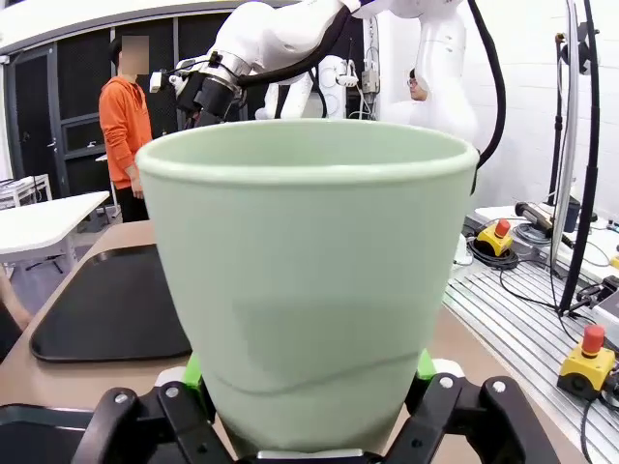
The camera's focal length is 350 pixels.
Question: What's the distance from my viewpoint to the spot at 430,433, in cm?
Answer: 7.5 cm

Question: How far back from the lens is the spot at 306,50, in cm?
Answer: 47.6 cm

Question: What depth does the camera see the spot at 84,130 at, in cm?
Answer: 358.5 cm

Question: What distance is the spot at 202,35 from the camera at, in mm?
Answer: 3689 mm

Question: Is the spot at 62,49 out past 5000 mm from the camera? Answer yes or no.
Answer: no

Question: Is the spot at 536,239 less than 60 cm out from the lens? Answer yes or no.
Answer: no

